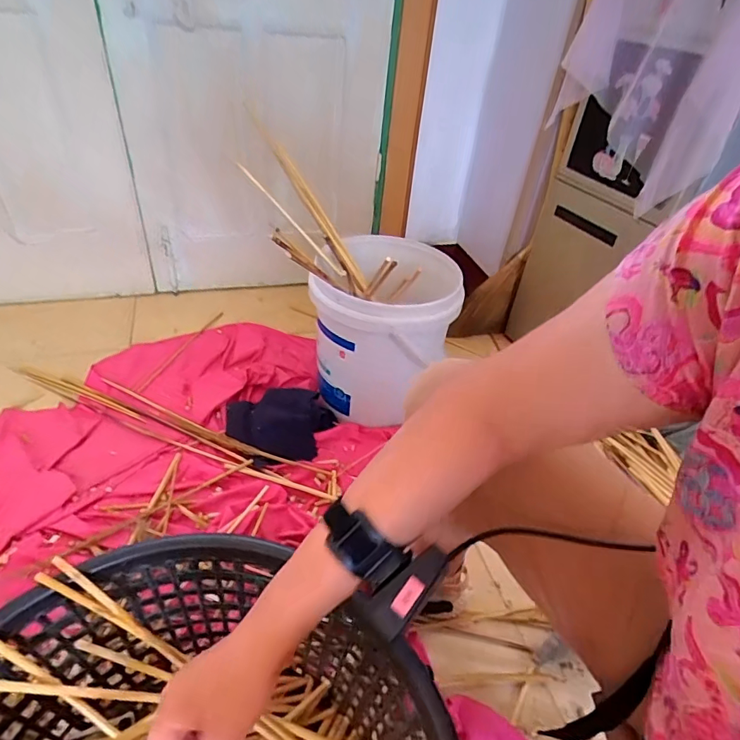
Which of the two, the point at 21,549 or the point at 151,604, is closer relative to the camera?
the point at 151,604

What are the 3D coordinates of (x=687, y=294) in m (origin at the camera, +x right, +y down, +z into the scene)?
(0.140, -0.033, 0.211)

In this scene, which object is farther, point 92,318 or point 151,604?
point 92,318

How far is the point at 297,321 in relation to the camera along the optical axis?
4.293 feet

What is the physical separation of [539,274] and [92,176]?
3.622 ft

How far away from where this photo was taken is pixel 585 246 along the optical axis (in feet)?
3.595

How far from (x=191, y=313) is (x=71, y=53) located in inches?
23.53

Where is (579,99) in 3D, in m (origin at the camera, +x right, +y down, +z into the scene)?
(0.369, -0.476, 0.842)

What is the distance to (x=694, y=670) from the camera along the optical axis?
0.259 meters

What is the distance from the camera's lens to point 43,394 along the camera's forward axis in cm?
99.7

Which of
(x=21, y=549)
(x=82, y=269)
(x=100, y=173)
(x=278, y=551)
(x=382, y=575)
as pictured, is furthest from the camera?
(x=82, y=269)

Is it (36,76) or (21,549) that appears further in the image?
(36,76)

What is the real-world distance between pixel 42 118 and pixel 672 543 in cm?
136.9

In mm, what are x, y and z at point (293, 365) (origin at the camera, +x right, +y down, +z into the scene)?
(-177, -9, 1104)

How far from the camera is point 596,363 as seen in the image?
276 mm

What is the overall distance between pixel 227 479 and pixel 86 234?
31.78 inches

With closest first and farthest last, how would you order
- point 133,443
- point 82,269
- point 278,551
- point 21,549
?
point 278,551, point 21,549, point 133,443, point 82,269

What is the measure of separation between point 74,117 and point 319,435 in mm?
901

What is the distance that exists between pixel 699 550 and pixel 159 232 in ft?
4.226

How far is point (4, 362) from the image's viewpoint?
3.384 feet

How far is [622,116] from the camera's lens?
0.825 metres

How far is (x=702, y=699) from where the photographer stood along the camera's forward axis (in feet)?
0.859

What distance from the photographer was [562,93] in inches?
31.98
